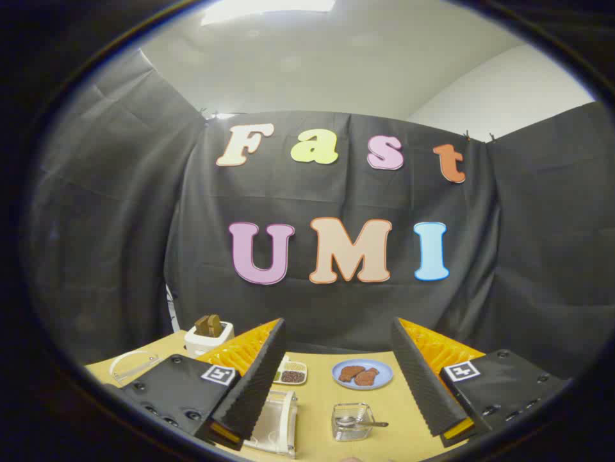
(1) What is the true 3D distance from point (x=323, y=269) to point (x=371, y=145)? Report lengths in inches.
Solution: 30.7 inches
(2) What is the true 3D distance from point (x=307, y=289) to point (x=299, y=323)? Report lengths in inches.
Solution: 7.4 inches
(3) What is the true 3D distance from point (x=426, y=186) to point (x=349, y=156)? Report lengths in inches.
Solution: 17.3 inches
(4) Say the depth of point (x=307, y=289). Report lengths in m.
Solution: 0.899 meters
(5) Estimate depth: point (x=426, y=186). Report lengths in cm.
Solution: 92.0 centimeters
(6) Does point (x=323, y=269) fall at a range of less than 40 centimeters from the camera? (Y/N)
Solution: N
